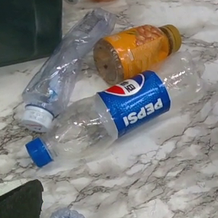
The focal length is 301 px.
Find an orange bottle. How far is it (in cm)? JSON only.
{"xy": [130, 50], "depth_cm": 35.8}
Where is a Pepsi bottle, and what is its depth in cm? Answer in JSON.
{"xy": [126, 109], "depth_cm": 33.6}
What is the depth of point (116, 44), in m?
0.353
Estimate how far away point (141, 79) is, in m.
0.352
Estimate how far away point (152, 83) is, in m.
0.350
